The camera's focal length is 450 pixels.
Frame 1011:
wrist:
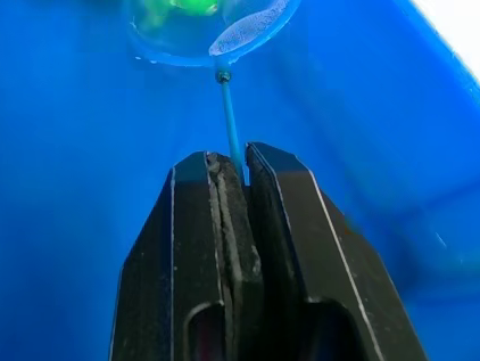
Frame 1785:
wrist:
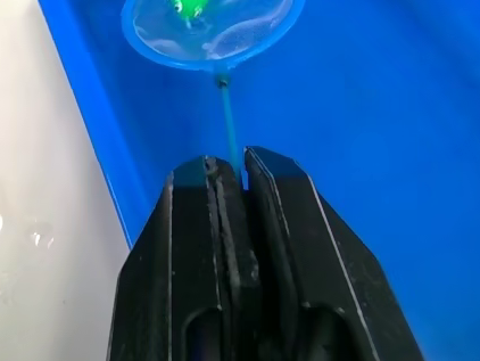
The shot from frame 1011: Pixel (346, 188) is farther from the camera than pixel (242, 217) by 13.0 centimeters.
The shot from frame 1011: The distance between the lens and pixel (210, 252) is 6.2 centimeters.
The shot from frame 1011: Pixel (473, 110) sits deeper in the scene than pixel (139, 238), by 9.4 centimeters.
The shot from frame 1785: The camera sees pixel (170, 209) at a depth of 6.9 centimeters.
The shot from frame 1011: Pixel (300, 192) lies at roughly 7.1 centimeters from the camera.
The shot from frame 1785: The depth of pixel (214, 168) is 8.1 centimeters.
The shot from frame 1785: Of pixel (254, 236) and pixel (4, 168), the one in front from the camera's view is pixel (254, 236).
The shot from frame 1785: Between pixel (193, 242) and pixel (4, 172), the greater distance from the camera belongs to pixel (4, 172).
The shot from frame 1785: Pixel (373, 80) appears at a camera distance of 22.0 centimeters.
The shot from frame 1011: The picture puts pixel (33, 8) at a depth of 18.5 centimeters.
